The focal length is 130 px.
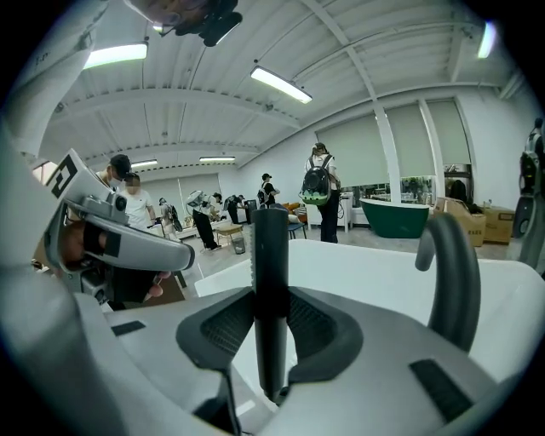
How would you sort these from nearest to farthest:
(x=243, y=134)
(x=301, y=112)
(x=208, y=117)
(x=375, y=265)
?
(x=375, y=265) < (x=208, y=117) < (x=301, y=112) < (x=243, y=134)

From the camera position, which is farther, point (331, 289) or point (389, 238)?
point (389, 238)

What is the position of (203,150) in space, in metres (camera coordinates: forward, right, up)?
(3.194, -1.986, 2.128)

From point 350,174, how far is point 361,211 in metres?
0.938

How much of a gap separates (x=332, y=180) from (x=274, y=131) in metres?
2.958

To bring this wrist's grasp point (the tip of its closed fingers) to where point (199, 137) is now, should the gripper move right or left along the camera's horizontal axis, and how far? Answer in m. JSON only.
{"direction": "left", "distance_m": 1.935}

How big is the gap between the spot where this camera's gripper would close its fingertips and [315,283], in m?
0.811

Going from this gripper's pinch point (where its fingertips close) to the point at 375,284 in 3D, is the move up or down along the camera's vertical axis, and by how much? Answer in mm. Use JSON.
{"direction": "down", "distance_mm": 260}

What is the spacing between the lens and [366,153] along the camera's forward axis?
2.289m

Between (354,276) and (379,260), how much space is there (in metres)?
0.159

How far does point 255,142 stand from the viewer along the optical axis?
394.8cm

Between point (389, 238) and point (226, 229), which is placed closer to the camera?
point (389, 238)

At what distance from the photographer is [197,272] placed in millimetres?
1813

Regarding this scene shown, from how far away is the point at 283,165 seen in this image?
4040mm

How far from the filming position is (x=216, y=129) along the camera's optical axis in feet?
8.701

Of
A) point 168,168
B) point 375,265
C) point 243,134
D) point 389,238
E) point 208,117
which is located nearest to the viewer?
point 375,265

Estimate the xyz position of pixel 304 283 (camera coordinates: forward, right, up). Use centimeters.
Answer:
(82.7, 22.1, -41.1)

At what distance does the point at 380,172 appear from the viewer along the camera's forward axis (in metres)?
2.196

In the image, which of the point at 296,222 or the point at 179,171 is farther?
the point at 179,171

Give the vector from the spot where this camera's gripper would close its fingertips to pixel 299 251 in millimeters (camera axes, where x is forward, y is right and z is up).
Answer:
(756, 192, -141)

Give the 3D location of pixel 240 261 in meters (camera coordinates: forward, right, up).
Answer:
(2.086, -0.533, -0.632)

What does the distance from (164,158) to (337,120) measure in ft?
16.615

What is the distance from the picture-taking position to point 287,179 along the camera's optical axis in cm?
406.2

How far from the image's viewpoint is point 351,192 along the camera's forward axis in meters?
2.680

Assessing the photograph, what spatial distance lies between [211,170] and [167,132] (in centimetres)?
260.7

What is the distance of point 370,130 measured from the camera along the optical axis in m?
2.038

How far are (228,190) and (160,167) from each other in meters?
2.786
